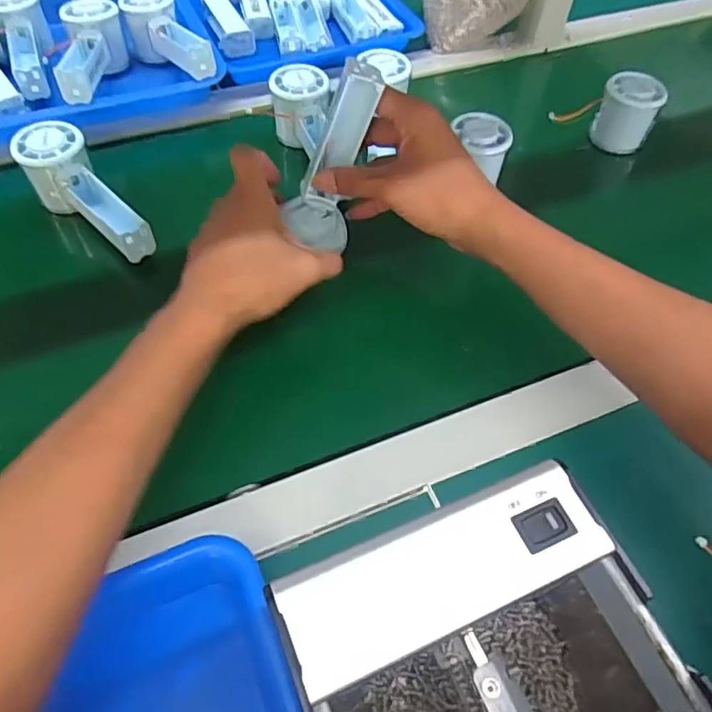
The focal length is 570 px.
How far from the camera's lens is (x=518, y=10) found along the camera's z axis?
657 millimetres

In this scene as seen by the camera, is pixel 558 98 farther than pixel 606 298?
Yes

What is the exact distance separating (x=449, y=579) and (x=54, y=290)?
43.54 inches

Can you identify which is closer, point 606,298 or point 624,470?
point 606,298

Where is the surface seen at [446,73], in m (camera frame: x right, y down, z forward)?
(0.114, -0.356, 0.714)

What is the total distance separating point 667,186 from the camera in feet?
2.059

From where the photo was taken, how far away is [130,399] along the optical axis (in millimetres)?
294

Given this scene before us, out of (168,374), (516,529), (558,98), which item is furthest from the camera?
(558,98)

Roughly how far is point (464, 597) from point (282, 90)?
1.592 ft

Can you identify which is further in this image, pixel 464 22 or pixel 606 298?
pixel 464 22

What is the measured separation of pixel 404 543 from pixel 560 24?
0.686 meters

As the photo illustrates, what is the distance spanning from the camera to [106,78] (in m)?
0.604

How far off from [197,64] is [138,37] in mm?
116

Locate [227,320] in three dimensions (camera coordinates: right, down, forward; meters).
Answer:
(-0.080, -0.022, 0.353)

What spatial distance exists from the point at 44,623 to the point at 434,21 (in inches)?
27.54

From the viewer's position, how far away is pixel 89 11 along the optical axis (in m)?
0.572

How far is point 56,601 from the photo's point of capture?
0.801 feet

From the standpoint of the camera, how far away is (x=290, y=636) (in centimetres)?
18.9

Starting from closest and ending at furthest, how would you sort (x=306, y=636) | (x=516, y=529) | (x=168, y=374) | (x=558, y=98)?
(x=306, y=636) → (x=516, y=529) → (x=168, y=374) → (x=558, y=98)

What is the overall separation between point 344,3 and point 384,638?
721 millimetres

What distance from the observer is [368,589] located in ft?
0.661

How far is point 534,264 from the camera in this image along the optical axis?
1.171 feet

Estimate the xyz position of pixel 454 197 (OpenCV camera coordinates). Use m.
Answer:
(0.065, -0.105, 0.375)
